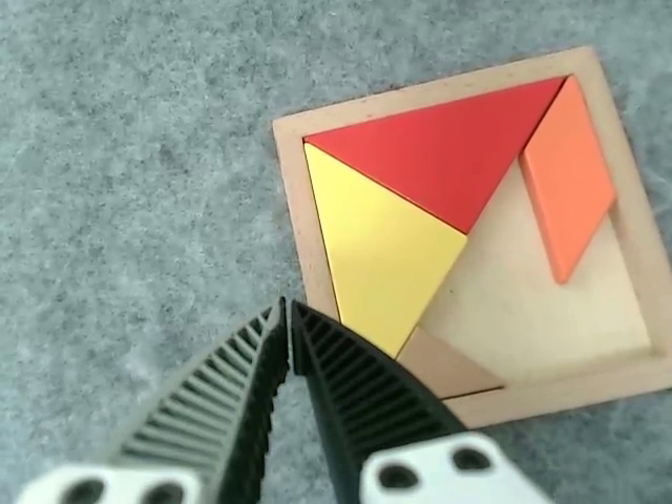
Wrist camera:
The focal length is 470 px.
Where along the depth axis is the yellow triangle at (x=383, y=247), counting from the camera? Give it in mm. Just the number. 166
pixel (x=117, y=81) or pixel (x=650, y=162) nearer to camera pixel (x=650, y=162)
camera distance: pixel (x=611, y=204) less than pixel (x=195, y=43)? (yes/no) Yes
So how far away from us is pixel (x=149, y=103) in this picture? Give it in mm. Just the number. 196
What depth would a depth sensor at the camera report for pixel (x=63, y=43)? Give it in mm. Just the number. 205
